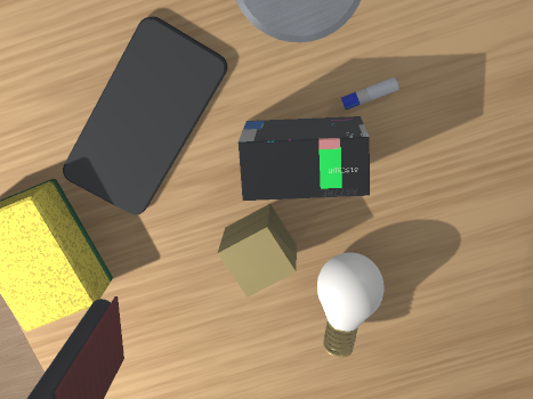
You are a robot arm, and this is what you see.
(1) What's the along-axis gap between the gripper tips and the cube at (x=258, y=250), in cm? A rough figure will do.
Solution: 25
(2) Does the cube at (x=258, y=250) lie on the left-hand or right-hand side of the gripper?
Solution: left
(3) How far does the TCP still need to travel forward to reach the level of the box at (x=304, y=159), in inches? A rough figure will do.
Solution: 9
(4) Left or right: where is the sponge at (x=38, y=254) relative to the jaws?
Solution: left
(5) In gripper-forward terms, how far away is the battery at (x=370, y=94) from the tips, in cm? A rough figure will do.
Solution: 29
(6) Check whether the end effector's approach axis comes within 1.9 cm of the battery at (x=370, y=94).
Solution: no
